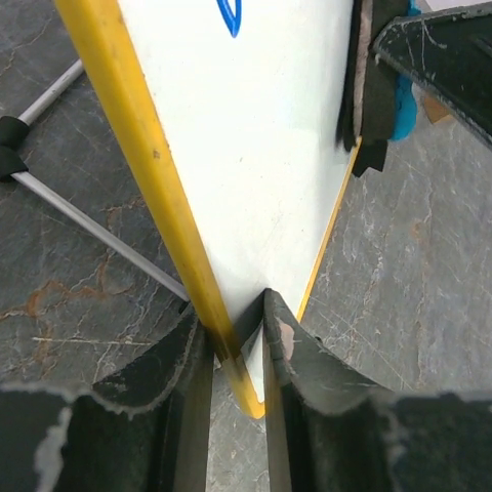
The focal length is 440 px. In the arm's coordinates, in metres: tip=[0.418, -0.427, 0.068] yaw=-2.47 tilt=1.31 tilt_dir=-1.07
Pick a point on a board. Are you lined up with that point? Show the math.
Board: pixel (252, 174)
Going straight down, the gripper lands at: (236, 302)
Error right in the image ~ -0.022 m, after correcting for the viewing angle (in raw pixels, the point is right of the landing spot)
Error up in the image ~ 0.020 m
Image right, in the arm's axes = (cos(yaw), sin(yaw)) = (cos(-2.47), sin(-2.47)) = (-0.783, -0.622)
Image up, in the arm's axes = (-sin(yaw), cos(yaw)) = (0.622, -0.783)
Move = error right * image right + error up * image up = -0.022 * (-0.783, -0.622) + 0.020 * (0.622, -0.783) = (0.030, -0.002) m
Goal = tip + move = (0.418, -0.427) + (0.030, -0.002) = (0.448, -0.429) m
Length of the move = sqrt(0.030**2 + (-0.002)**2) = 0.030 m
Lined up (within 0.02 m)? 0.030 >= 0.02, so no
